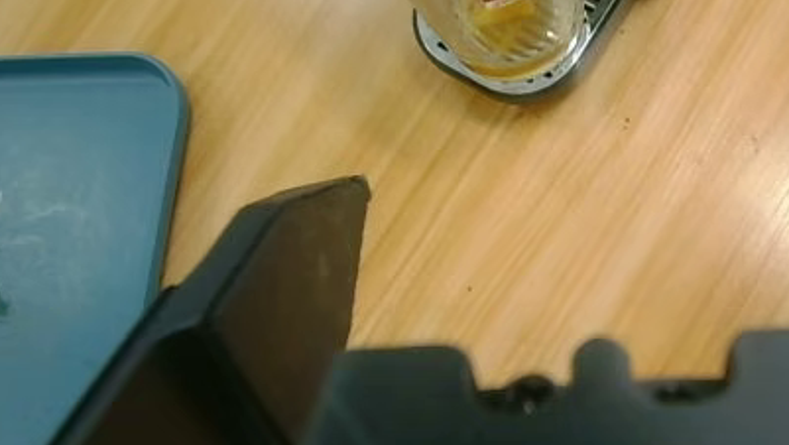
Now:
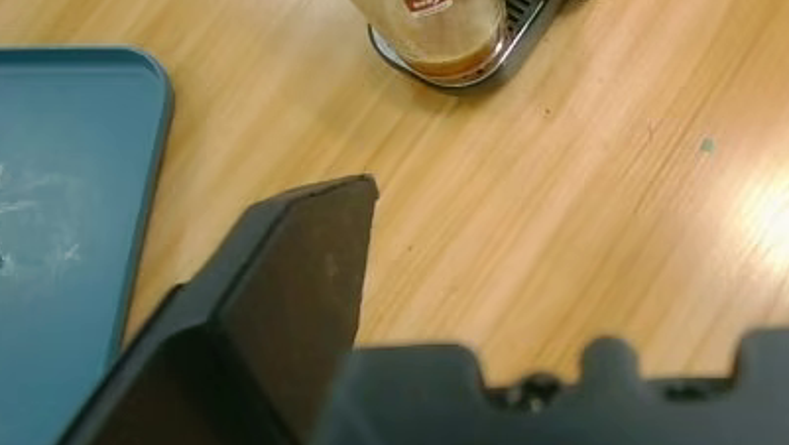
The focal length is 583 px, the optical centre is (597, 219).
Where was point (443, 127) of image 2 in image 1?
[504, 140]
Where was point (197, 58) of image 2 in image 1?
[216, 63]
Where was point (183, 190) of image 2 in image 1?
[205, 219]
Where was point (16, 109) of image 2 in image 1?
[15, 126]
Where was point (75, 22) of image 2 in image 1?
[78, 24]
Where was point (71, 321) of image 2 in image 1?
[82, 376]
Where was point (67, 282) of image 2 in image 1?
[77, 330]
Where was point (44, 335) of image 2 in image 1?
[52, 392]
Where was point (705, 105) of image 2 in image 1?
out of view
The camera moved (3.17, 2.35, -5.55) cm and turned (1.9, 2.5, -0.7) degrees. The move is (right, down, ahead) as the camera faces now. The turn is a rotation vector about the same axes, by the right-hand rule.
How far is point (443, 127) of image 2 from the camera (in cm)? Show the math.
In image 1: (504, 140)
Lens distortion: small
With the camera's turn undone = (504, 140) rotated by (-1.9, -2.5, 0.7) degrees = (479, 158)
Shift in x = 479 - 443 = 36 px
Pixels from centre = 479 - 597 = -118 px
Depth = (focal length * move right - pixels from centre * move ahead) / shift = (583 * 3.17 - (-118) * (-5.55)) / 36 = (1848.11 - 654.9) / 36 = 1193.21 / 36 = 33.1 cm
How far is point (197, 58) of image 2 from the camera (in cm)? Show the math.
In image 1: (216, 63)
Lens distortion: small
With the camera's turn undone = (216, 63) rotated by (-1.9, -2.5, 0.7) degrees = (184, 74)
Shift in y = 74 - 58 = 16 px
Pixels from centre = 74 - 219 = -145 px
Depth = (focal length * move down - pixels from centre * move ahead) / shift = (583 * 2.35 - (-145) * (-5.55)) / 16 = (1370.05 - 804.75) / 16 = 565.3 / 16 = 35.3 cm
